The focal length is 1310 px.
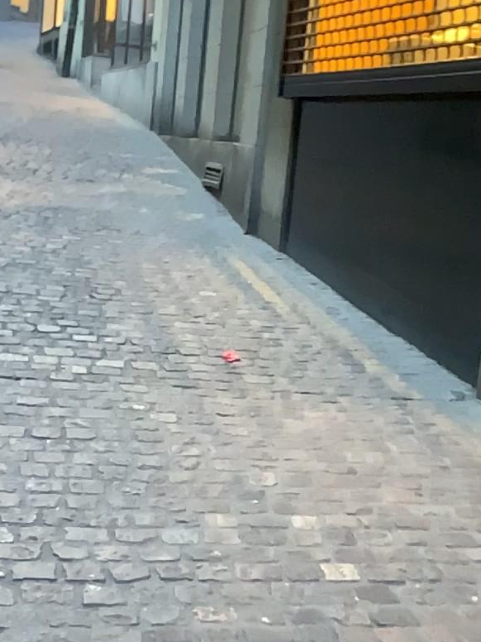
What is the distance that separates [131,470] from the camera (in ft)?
11.2

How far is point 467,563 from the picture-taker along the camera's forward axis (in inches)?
118

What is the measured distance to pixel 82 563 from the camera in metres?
2.81

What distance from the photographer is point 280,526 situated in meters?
3.14

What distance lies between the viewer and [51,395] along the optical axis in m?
4.00

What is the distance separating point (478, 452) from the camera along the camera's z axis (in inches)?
152

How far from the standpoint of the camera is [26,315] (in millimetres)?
4956
